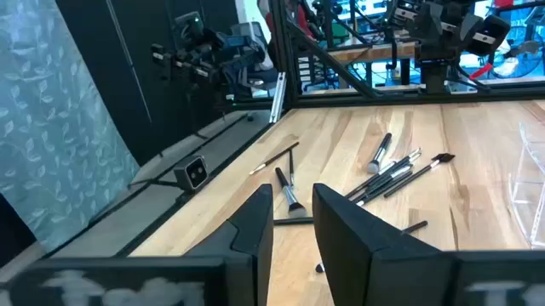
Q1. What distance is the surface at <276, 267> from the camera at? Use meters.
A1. Looks like 0.299 meters.

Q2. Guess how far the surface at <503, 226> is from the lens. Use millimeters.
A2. Maybe 292 millimeters.

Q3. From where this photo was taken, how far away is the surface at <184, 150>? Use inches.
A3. Estimated at 109.0 inches.

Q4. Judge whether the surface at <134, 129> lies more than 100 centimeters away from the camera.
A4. yes

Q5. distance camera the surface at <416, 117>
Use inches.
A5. Roughly 23.3 inches from the viewpoint.

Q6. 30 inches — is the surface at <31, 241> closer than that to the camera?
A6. no

